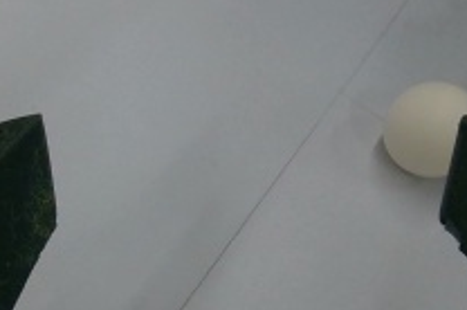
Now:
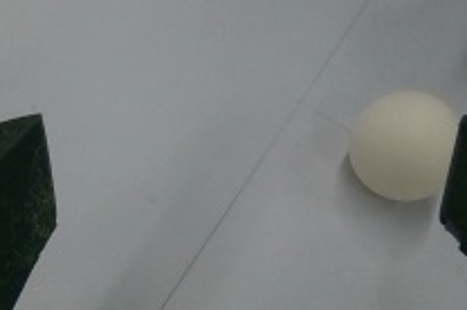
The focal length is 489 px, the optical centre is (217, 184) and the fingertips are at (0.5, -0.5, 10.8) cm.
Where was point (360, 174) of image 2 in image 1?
[393, 154]
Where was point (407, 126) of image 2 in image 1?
[435, 111]
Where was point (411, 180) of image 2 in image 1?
[439, 159]
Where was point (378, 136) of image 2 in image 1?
[409, 120]
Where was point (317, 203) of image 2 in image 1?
[354, 178]
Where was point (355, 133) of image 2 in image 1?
[388, 119]
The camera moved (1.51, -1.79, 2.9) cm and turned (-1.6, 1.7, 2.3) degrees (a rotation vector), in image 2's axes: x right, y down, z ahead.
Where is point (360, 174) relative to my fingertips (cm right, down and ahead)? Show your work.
Match in image 1: (393, 154)
Lens distortion: small
With the camera's turn undone = (393, 154) rotated by (1.6, -1.7, -2.3) degrees = (376, 134)
Parallax in y = 134 - 174 = -40 px
Pixels from centre = 134 - 184 = -50 px
Depth = (focal length * move down - pixels from centre * move ahead) / parallax = (489 * (-1.79) - (-50) * 2.9) / (-40) = (-875.31 - (-145)) / (-40) = -730.31 / (-40) = 18.3 cm
Right of the camera = (x - centre x) * depth / focal length = (360 - 217) * 18.3 / 489 = 5.4 cm
Down from the camera = (y - centre y) * depth / focal length = (174 - 184) * 18.3 / 489 = -0.4 cm
From the fingertips = (right, down, depth) - fingertips = (5.4, -0.4, 18.3) - (0.5, -0.5, 10.8) = (4.9, 0.1, 7.5) cm
If I closed now, would that point be between the fingertips? no
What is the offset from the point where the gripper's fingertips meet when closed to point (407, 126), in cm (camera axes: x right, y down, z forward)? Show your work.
Match in image 1: (435, 111)
Lens distortion: small
With the camera's turn undone = (435, 111) rotated by (1.6, -1.7, -2.3) degrees = (415, 90)
Parallax in y = 90 - 126 = -36 px
Pixels from centre = 90 - 184 = -94 px
Depth = (focal length * move down - pixels from centre * move ahead) / parallax = (489 * (-1.79) - (-94) * 2.9) / (-36) = (-875.31 - (-272.6)) / (-36) = -602.71 / (-36) = 16.7 cm
Right of the camera = (x - centre x) * depth / focal length = (407 - 217) * 16.7 / 489 = 6.5 cm
Down from the camera = (y - centre y) * depth / focal length = (126 - 184) * 16.7 / 489 = -2.0 cm
From the fingertips = (right, down, depth) - fingertips = (6.5, -2.0, 16.7) - (0.5, -0.5, 10.8) = (6.0, -1.5, 5.9) cm
If I closed now, would that point be between the fingertips? no
